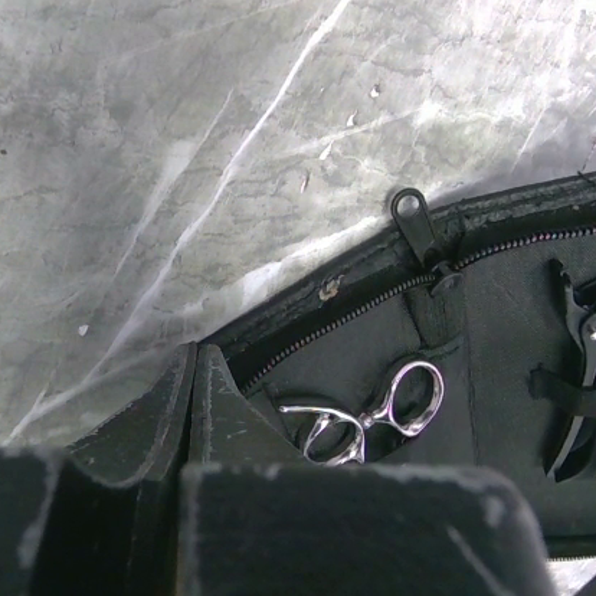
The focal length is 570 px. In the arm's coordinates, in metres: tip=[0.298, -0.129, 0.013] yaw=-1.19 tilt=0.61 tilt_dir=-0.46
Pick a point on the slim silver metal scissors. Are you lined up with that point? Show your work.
Slim silver metal scissors: pixel (385, 413)
Going straight down, the gripper lands at: (189, 343)
Error right in the image ≈ 0.071 m
Error up in the image ≈ -0.044 m
Image right, in the arm's axes = (cos(yaw), sin(yaw)) = (cos(-1.19), sin(-1.19)) = (0.372, -0.928)
Image up, in the arm's axes = (-sin(yaw), cos(yaw)) = (0.928, 0.372)
Move = error right × image right + error up × image up = 0.071 × (0.372, -0.928) + (-0.044) × (0.928, 0.372) = (-0.014, -0.082) m
Goal = tip + move = (0.298, -0.129) + (-0.014, -0.082) = (0.284, -0.211) m
Length of the move = √((-0.014)² + (-0.082)²) = 0.083 m
Lined up (within 0.02 m)? 0.083 ≥ 0.02, so no
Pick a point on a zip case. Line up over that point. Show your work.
Zip case: pixel (534, 292)
Going straight down, the gripper lands at: (189, 343)
Error right in the image ≈ 0.128 m
Error up in the image ≈ -0.007 m (as if seen from straight overhead; perspective puts the point's pixel above the landing spot)
Image right, in the arm's axes = (cos(yaw), sin(yaw)) = (cos(-1.19), sin(-1.19)) = (0.372, -0.928)
Image up, in the arm's axes = (-sin(yaw), cos(yaw)) = (0.928, 0.372)
Move = error right × image right + error up × image up = 0.128 × (0.372, -0.928) + (-0.007) × (0.928, 0.372) = (0.041, -0.121) m
Goal = tip + move = (0.298, -0.129) + (0.041, -0.121) = (0.339, -0.250) m
Length of the move = √(0.041² + (-0.121)²) = 0.128 m
Lined up before moving (within 0.02 m)? 0.128 ≥ 0.02, so no
